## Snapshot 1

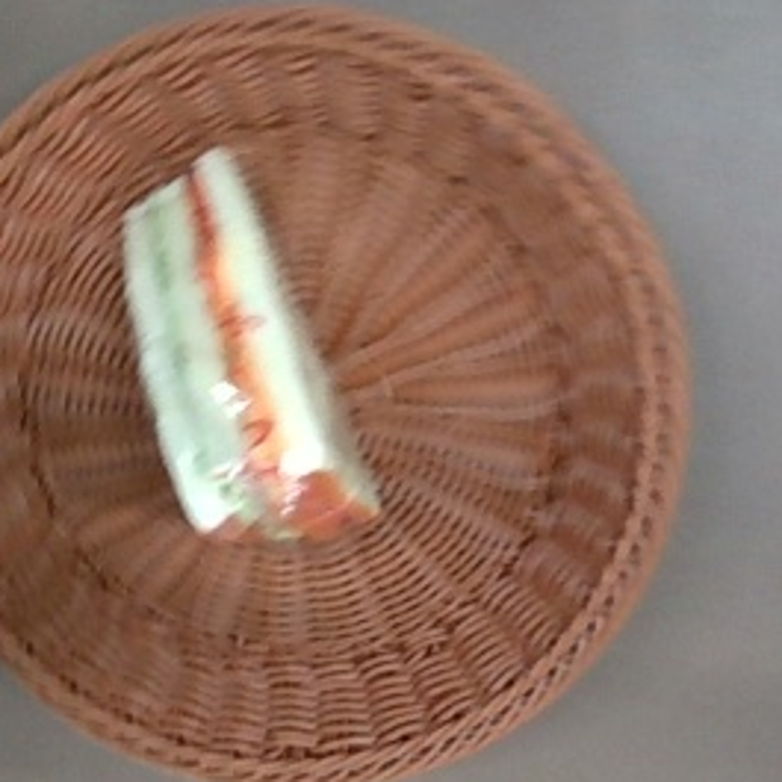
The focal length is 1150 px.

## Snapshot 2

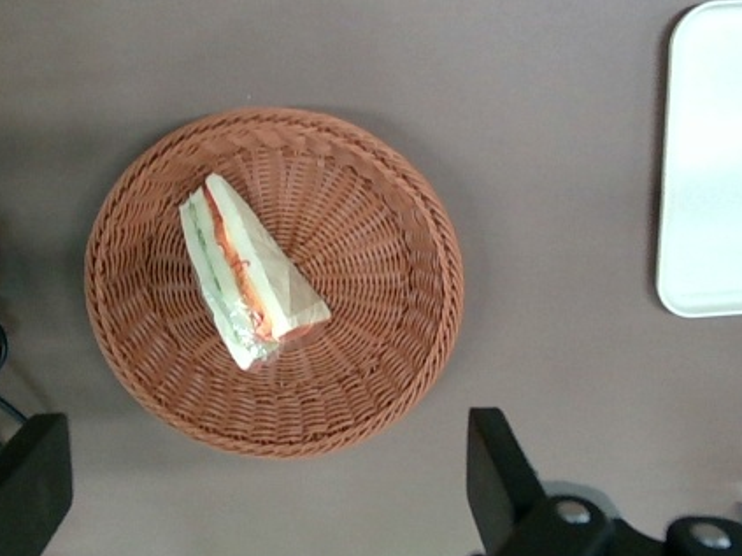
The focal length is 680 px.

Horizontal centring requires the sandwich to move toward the right.
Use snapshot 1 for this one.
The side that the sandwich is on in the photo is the left.
